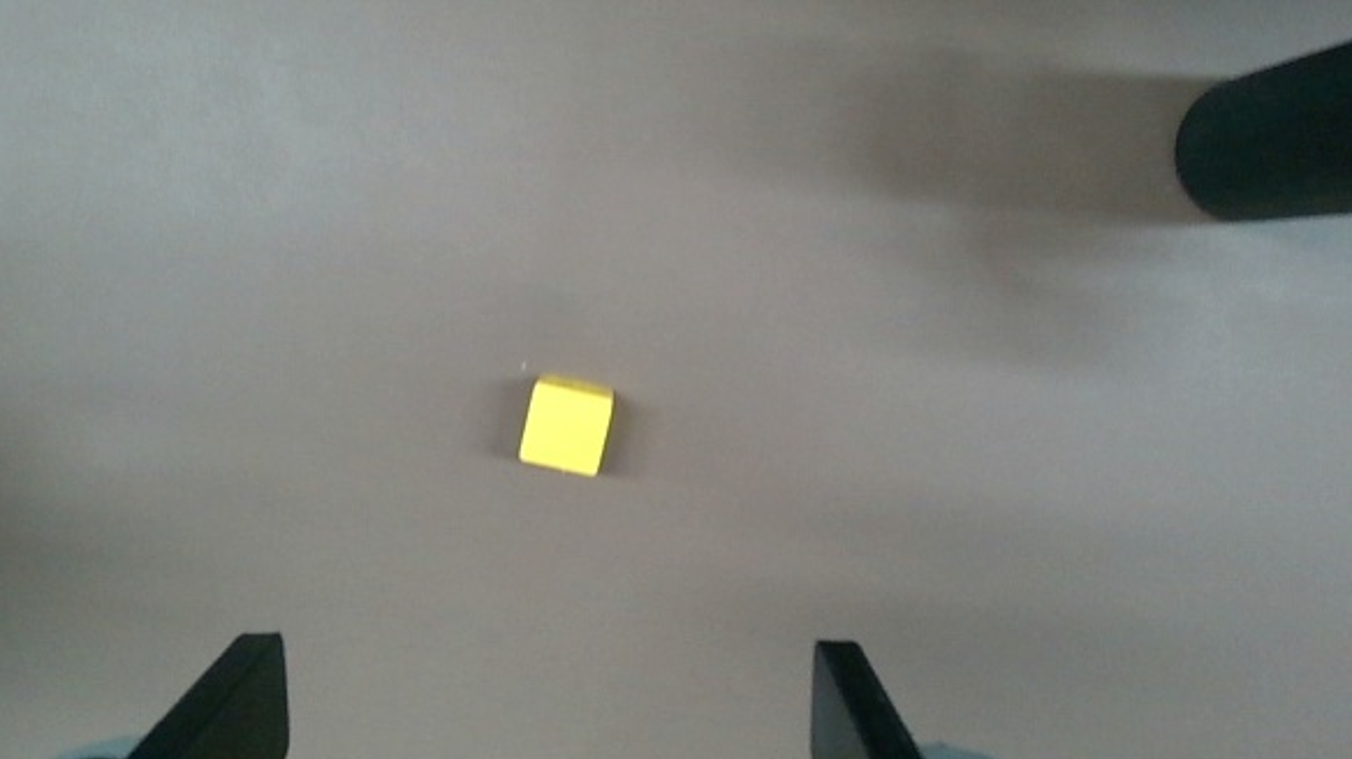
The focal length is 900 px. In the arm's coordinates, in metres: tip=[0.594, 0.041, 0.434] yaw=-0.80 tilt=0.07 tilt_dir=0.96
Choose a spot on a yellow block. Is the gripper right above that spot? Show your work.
Yellow block: at (566, 429)
Spot straight below the gripper: (602, 406)
Error right in the image ≈ -0.022 m
Error up in the image ≈ -0.014 m
Image right, in the arm's axes = (cos(yaw), sin(yaw)) = (cos(-0.80), sin(-0.80)) = (0.697, -0.717)
Image up, in the arm's axes = (-sin(yaw), cos(yaw)) = (0.717, 0.697)
Move = error right × image right + error up × image up = -0.022 × (0.697, -0.717) + (-0.014) × (0.717, 0.697) = (-0.025, 0.006) m
Goal = tip + move = (0.594, 0.041) + (-0.025, 0.006) = (0.569, 0.047) m
Distance to move = √((-0.025)² + 0.006²) = 0.026 m
Lined up (within 0.02 m)? 0.026 ≥ 0.02, so no
